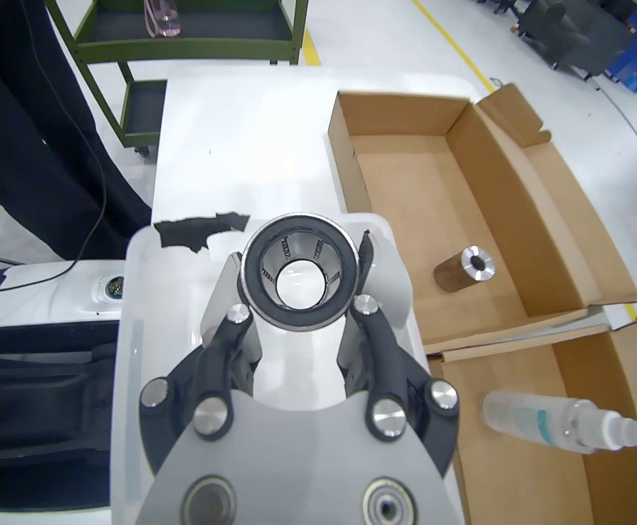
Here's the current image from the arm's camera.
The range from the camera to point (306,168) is 331 millimeters.
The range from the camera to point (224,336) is 80 millimeters.
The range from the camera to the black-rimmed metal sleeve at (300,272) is 269 millimeters.
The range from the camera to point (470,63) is 1782 millimeters.
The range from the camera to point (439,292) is 275 millimeters.
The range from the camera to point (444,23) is 2086 millimeters.
